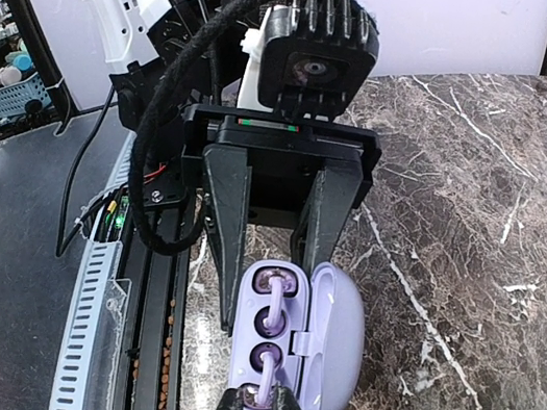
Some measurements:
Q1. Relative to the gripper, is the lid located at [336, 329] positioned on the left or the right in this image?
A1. right

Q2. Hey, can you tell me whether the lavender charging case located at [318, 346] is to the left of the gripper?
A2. no

